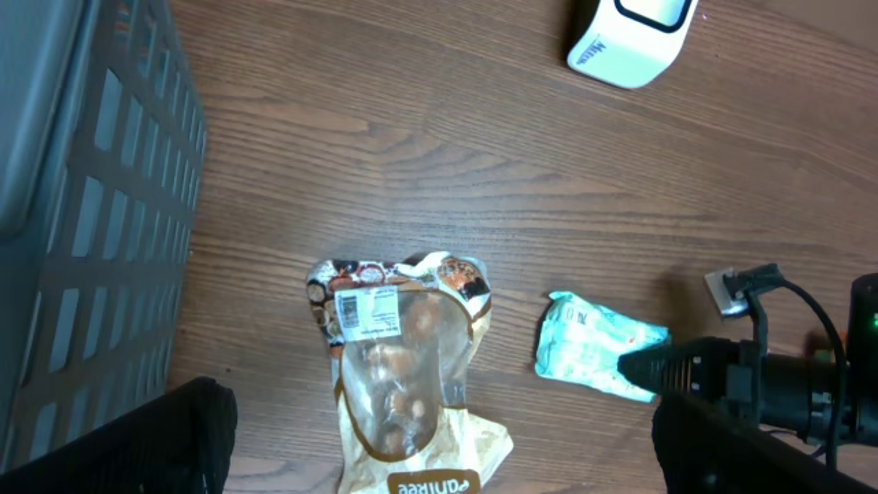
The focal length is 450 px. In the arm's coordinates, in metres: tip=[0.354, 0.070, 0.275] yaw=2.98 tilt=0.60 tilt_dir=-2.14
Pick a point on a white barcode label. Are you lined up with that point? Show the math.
White barcode label: pixel (366, 306)
Where the gripper would land if lowered straight down: (352, 321)
Gap right in the image ≈ 0.010 m
Gap up in the image ≈ 0.012 m
Image right, in the arm's axes = (cos(yaw), sin(yaw)) = (cos(2.98), sin(2.98)) = (-0.987, 0.161)
Image up, in the arm's axes = (-sin(yaw), cos(yaw)) = (-0.161, -0.987)
Move = gap right · image right + gap up · image up = 0.010 · (-0.987, 0.161) + 0.012 · (-0.161, -0.987) = (-0.012, -0.010) m
New position = tip + move = (0.354, 0.070) + (-0.012, -0.010) = (0.342, 0.060) m
Distance to move = √((-0.012)² + (-0.010)²) = 0.016 m
Lined up (within 0.02 m)? 0.016 < 0.02, so yes
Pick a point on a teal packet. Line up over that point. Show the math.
Teal packet: pixel (590, 335)
Where the gripper would land if lowered straight down: (352, 321)
Gap right in the image ≈ 0.207 m
Gap up in the image ≈ -0.014 m
Image right, in the arm's axes = (cos(yaw), sin(yaw)) = (cos(2.98), sin(2.98)) = (-0.987, 0.161)
Image up, in the arm's axes = (-sin(yaw), cos(yaw)) = (-0.161, -0.987)
Move = gap right · image right + gap up · image up = 0.207 · (-0.987, 0.161) + (-0.014) · (-0.161, -0.987) = (-0.202, 0.047) m
New position = tip + move = (0.354, 0.070) + (-0.202, 0.047) = (0.152, 0.117) m
Distance to move = √((-0.202)² + 0.047²) = 0.207 m
Lined up before moving (within 0.02 m)? 0.207 ≥ 0.02, so no
